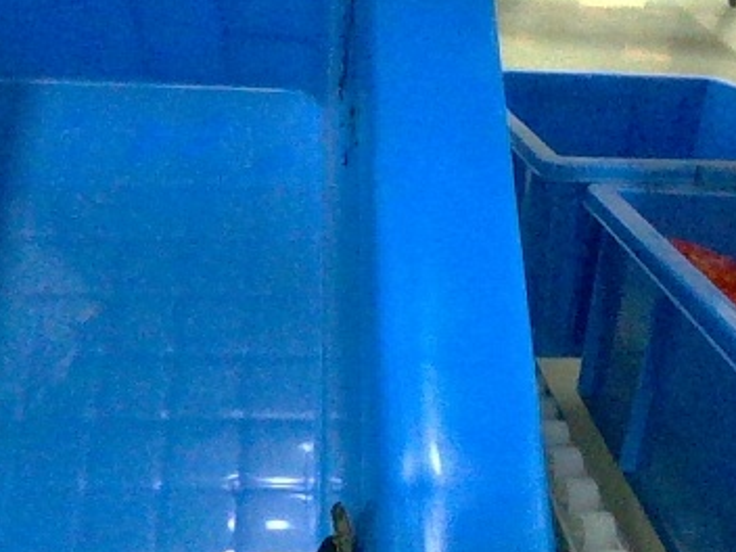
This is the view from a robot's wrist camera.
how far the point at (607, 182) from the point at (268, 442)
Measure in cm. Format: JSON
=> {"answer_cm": 44}
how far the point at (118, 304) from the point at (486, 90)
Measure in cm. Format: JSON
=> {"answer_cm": 18}
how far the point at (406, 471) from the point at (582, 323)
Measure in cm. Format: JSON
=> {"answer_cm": 62}
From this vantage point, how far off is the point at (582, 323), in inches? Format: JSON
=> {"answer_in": 27}
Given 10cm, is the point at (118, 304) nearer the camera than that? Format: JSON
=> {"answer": false}
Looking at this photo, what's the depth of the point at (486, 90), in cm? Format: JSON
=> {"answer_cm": 10}
